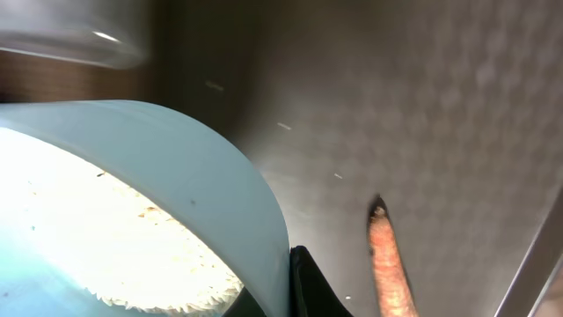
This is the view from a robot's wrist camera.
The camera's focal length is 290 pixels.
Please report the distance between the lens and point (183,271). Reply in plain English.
The range from the camera to point (183,271) is 0.108m.
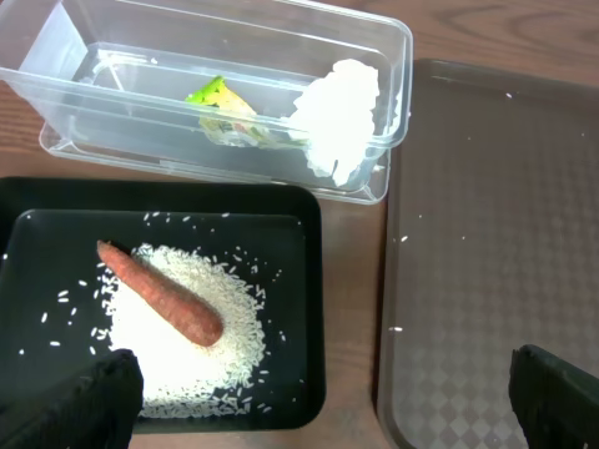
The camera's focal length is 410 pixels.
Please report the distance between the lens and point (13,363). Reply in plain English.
The range from the camera to point (13,363) is 0.312m.
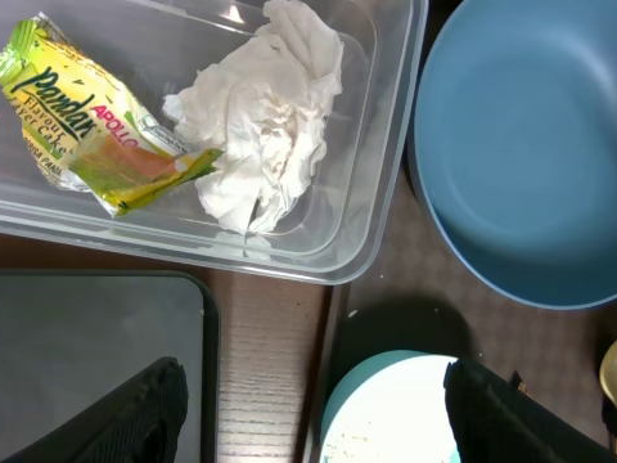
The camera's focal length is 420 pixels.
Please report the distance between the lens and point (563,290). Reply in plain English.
The range from the camera to point (563,290) is 0.259m.
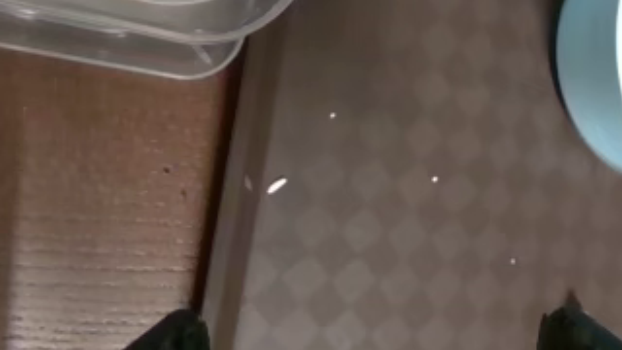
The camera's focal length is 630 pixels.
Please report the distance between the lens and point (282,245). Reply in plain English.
The range from the camera to point (282,245) is 0.212m.
